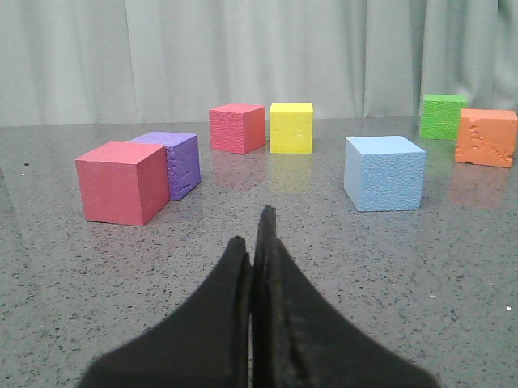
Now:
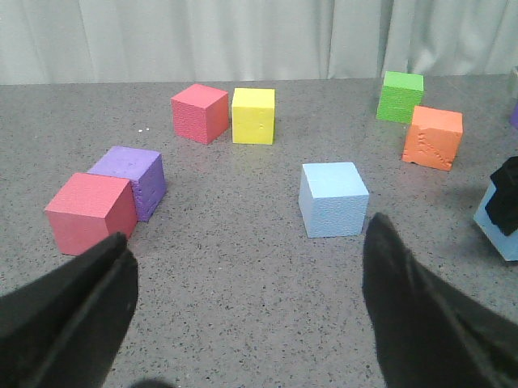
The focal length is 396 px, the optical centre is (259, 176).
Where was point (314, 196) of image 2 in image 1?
[362, 153]
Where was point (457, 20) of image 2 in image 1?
[490, 57]
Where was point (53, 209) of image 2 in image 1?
[85, 159]
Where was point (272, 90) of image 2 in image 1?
[309, 104]
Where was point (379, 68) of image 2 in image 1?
[415, 106]
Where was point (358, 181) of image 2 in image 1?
[411, 145]
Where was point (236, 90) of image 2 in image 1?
[273, 104]
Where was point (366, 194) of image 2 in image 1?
[422, 152]
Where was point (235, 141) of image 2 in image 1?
[272, 150]
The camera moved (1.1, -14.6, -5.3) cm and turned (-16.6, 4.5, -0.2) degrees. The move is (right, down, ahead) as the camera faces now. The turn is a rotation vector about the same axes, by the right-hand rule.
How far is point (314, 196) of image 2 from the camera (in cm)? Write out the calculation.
Same point in image 1: (362, 153)
Lens distortion: small
Without the rotation = (362, 153) rotated by (16.6, -4.5, 0.2) degrees = (335, 34)
Shift in y = 34 - 196 = -162 px
Pixels from centre = 34 - 176 = -142 px
Depth = (focal length * move down - pixels from centre * move ahead) / shift = (396 * (-14.6) - (-142) * (-5.3)) / (-162) = (-5781.6 - 752.6) / (-162) = -6534.2 / (-162) = 40.3 cm
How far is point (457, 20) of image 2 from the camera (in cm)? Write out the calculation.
Same point in image 1: (490, 57)
Lens distortion: small
Without the rotation = (490, 57) rotated by (16.6, -4.5, 0.2) degrees = (479, -74)
Shift in y = -74 - 20 = -94 px
Pixels from centre = -74 - 176 = -250 px
Depth = (focal length * move down - pixels from centre * move ahead) / shift = (396 * (-14.6) - (-250) * (-5.3)) / (-94) = (-5781.6 - 1325) / (-94) = -7106.6 / (-94) = 75.6 cm
